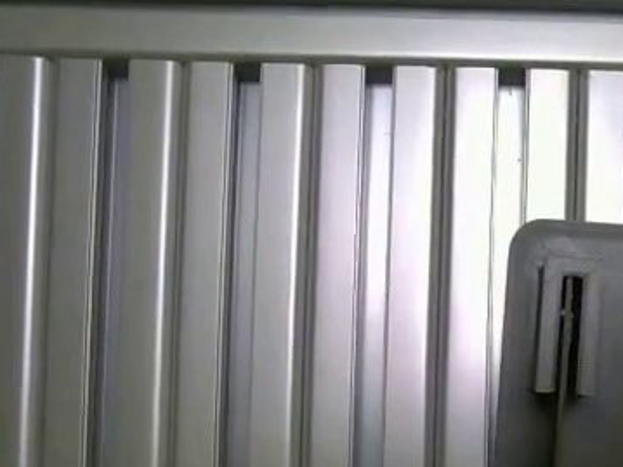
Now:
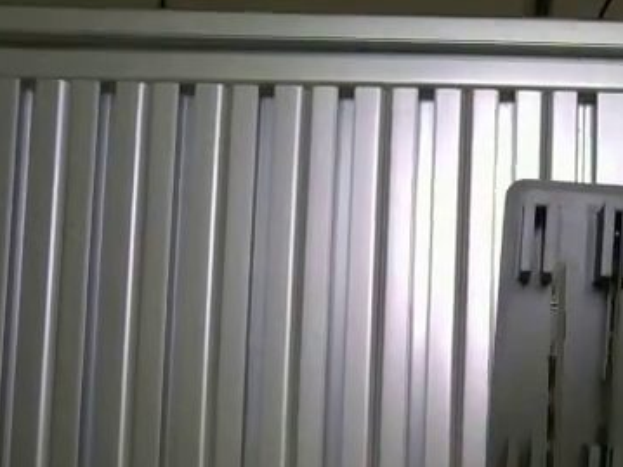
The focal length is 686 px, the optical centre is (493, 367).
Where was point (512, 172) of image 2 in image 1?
[516, 202]
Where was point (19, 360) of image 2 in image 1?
out of view
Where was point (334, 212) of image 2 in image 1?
[230, 272]
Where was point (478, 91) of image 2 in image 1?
[464, 70]
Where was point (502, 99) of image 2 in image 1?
[499, 81]
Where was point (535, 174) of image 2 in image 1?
[557, 209]
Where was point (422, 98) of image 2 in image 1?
[374, 81]
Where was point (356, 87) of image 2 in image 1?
[266, 65]
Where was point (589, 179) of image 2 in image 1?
out of view
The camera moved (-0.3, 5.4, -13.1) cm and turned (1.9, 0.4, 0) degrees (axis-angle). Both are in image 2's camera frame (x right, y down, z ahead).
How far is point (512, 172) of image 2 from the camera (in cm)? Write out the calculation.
Match in image 1: (516, 202)
Lens distortion: small
Corrected for the turn = (516, 202) rotated by (-1.9, -0.4, 0) degrees = (511, 226)
Shift in y = 226 - 172 = 54 px
Pixels from centre = 226 - 367 = -141 px
Depth = (focal length * move down - pixels from centre * move ahead) / shift = (686 * 5.4 - (-141) * (-13.1)) / 54 = (3704.4 - 1847.1) / 54 = 1857.3 / 54 = 34.4 cm
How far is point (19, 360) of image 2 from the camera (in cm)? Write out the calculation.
Match in image 1: out of view, so can't triangulate
Depth by eye ≈ 33.4 cm
